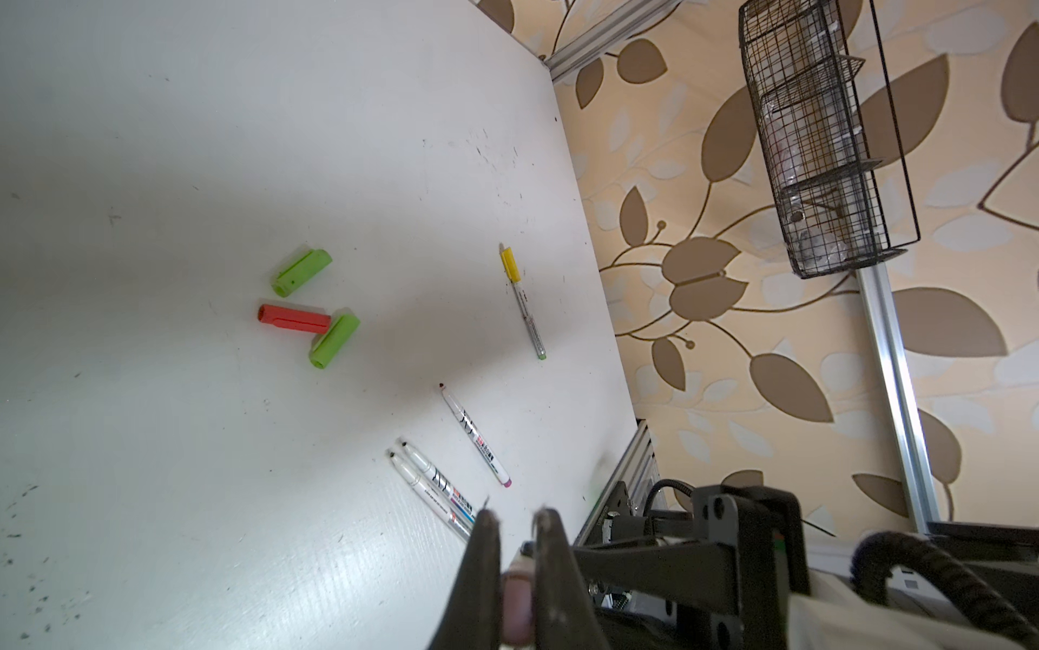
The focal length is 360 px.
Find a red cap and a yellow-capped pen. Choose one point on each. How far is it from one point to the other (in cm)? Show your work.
Red cap: at (290, 319), depth ≈ 22.7 cm
Yellow-capped pen: at (506, 251), depth ≈ 43.8 cm
Difference across the image ≈ 15.2 cm
Depth difference = 43.8 − 22.7 = 21.1 cm
Distance = √(difference across the image² + depth difference²) = √(15.2² + 21.1²) = 26.0 cm
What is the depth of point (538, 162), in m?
0.58
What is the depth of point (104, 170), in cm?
17.7
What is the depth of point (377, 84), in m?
0.33
